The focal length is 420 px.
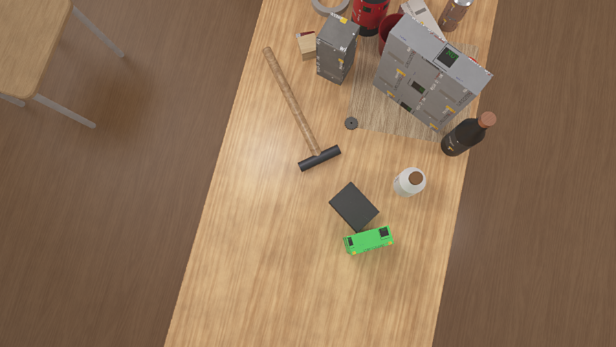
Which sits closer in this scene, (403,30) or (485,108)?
(403,30)

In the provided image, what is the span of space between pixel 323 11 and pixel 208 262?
0.71 meters

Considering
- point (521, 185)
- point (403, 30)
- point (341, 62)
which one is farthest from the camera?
point (521, 185)

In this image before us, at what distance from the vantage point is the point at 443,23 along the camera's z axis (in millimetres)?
1073

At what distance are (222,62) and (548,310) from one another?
1878 millimetres

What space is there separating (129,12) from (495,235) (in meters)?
2.08

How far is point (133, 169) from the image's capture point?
6.465 feet

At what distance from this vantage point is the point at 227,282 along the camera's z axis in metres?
1.02

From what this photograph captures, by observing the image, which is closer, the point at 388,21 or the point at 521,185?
the point at 388,21

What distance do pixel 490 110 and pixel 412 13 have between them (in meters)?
1.10

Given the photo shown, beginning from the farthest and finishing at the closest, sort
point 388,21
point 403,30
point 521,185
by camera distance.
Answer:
point 521,185, point 388,21, point 403,30

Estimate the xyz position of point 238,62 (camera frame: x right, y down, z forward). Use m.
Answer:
(-0.340, -0.543, 2.042)

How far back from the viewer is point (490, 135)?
6.385 feet

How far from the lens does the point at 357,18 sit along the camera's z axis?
1050mm

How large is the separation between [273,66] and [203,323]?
66.4 centimetres

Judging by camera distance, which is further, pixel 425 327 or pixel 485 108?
pixel 485 108

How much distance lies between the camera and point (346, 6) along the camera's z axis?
1110mm

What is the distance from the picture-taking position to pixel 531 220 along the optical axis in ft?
6.16

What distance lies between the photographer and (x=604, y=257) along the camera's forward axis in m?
1.84

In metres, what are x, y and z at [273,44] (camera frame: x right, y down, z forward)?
(-0.091, -0.346, 1.116)

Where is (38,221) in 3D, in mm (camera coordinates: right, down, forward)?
(-1263, 224, 1944)

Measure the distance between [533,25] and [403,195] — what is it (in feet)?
5.06

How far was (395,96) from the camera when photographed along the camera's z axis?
1048 mm
